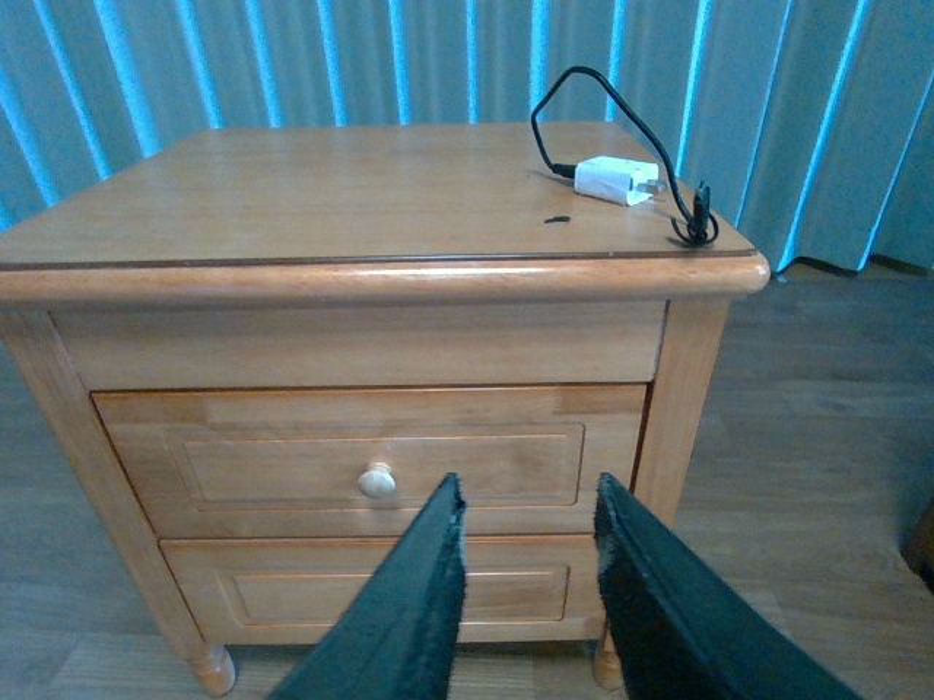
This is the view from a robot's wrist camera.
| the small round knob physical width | 2.5cm |
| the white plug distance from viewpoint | 39.9cm |
